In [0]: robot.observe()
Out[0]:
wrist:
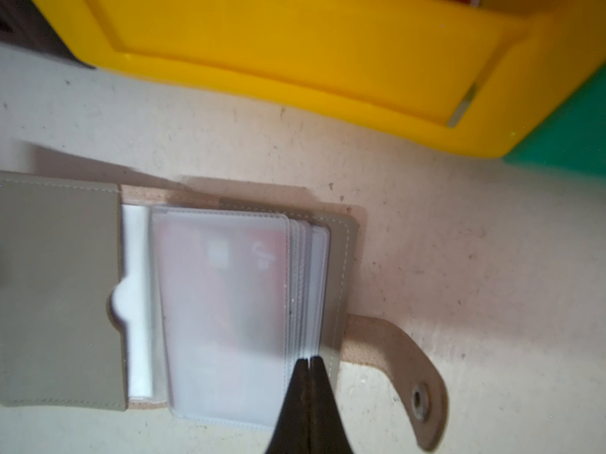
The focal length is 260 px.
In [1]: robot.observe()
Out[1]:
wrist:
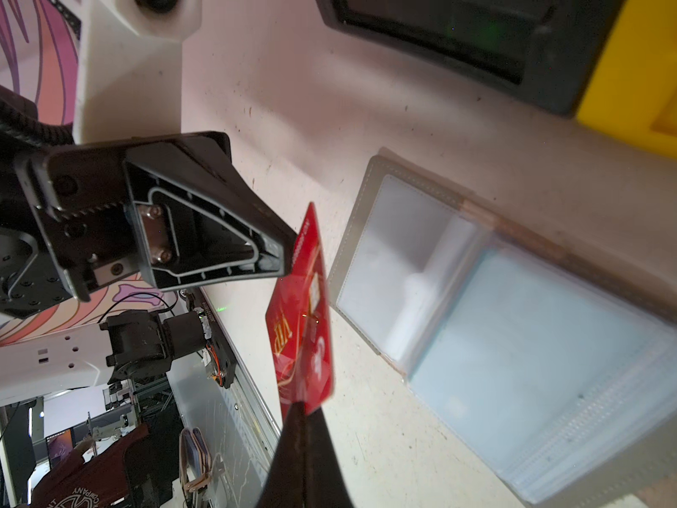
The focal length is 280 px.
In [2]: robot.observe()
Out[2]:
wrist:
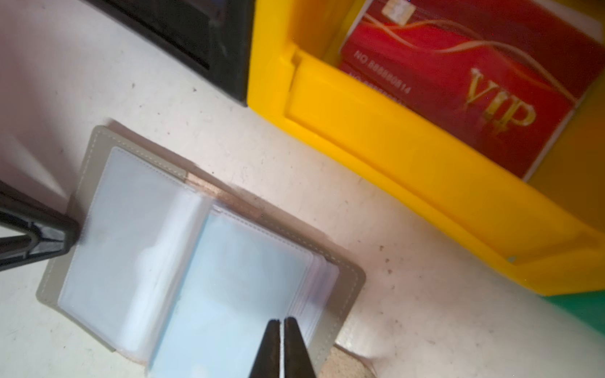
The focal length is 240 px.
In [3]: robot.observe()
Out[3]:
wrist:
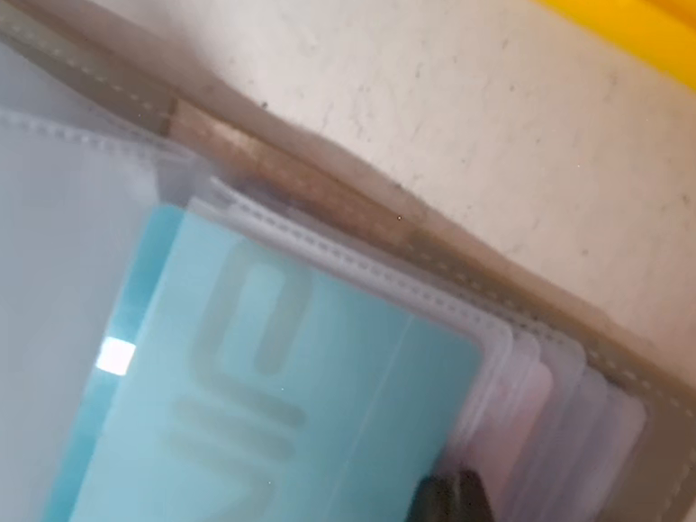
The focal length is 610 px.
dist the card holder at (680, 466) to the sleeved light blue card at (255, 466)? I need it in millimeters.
68 millimeters
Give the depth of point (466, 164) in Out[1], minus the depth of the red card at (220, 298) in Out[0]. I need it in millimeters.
34 millimeters
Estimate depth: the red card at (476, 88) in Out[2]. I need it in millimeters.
104 millimeters
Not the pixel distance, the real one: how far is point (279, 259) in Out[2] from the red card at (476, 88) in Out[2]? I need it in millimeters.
106 millimeters
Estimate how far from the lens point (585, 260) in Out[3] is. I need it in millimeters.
93 millimeters
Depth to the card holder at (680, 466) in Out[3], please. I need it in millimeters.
96 millimeters
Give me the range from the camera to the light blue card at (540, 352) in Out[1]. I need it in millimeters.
122 millimeters
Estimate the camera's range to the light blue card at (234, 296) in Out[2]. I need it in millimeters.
115 millimeters
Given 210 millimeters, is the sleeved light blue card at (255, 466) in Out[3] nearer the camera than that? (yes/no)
Yes
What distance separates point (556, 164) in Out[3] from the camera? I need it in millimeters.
91 millimeters
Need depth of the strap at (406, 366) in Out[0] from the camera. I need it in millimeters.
92 millimeters
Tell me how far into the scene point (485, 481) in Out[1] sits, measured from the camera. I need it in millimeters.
161 millimeters
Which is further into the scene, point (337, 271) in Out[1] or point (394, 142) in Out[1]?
Point (337, 271) in Out[1]
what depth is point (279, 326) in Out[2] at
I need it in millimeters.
86 millimeters
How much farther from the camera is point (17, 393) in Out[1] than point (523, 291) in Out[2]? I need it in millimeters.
150 millimeters
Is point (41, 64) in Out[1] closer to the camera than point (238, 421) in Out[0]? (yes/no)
No
